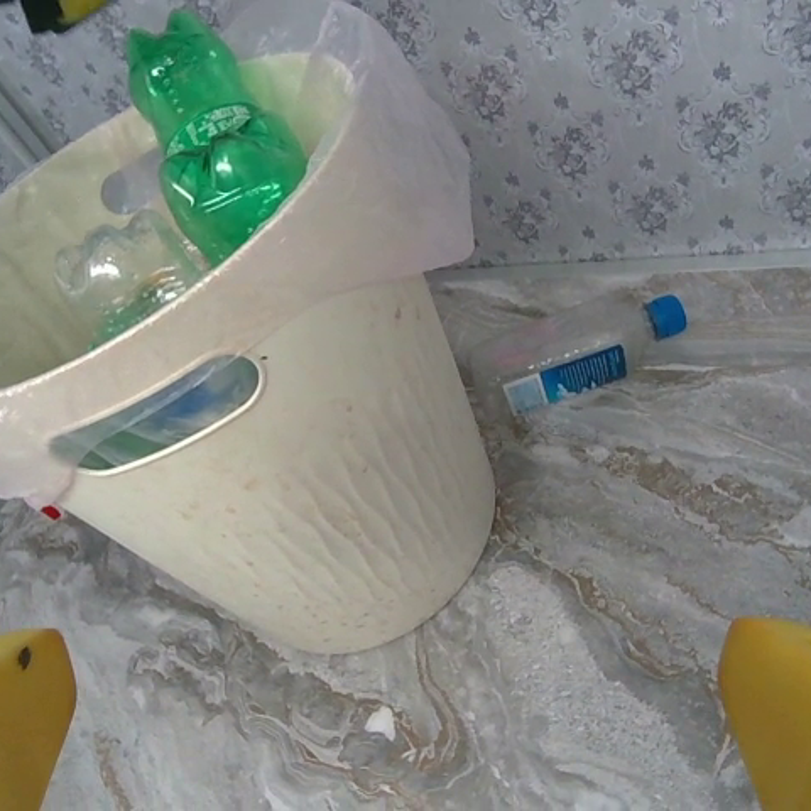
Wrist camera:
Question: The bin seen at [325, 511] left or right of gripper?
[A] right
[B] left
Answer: [B] left

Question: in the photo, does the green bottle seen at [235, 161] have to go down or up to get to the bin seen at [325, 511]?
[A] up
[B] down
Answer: [B] down

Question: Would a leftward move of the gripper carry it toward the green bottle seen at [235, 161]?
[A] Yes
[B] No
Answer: [A] Yes

